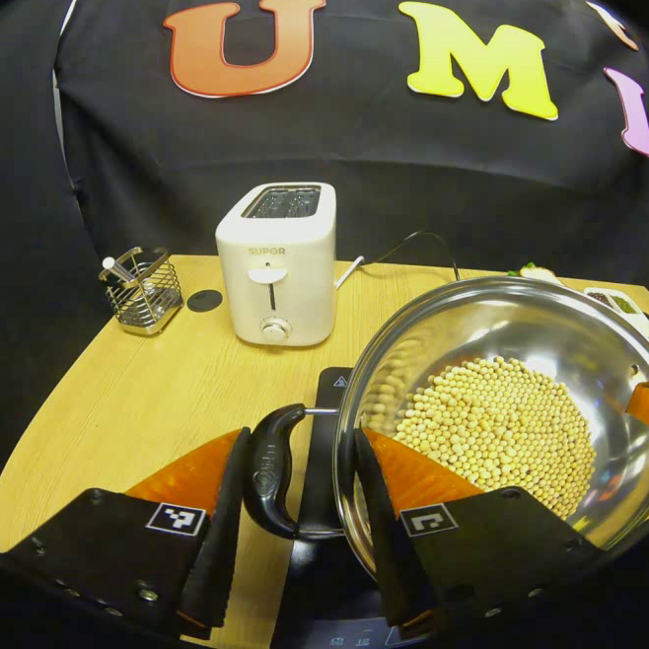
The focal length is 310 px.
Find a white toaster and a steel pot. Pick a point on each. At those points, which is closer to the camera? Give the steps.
White toaster: pixel (277, 259), depth ≈ 29.2 cm
Steel pot: pixel (522, 333), depth ≈ 21.6 cm
Comparison: 21.6 < 29.2
Closer to the camera: steel pot
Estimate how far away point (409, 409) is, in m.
0.19
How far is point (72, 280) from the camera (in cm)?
51.6
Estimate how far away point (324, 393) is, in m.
0.26
